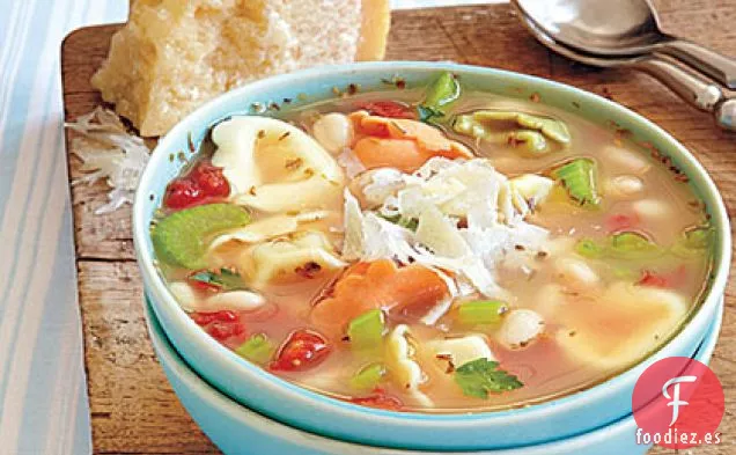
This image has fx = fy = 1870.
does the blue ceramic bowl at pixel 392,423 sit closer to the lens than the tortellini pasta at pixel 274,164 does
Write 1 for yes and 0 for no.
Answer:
1
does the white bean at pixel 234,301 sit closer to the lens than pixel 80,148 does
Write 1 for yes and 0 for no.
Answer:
1
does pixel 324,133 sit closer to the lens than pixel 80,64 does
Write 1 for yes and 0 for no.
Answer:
1
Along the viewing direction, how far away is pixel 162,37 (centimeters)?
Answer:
62.5 centimeters
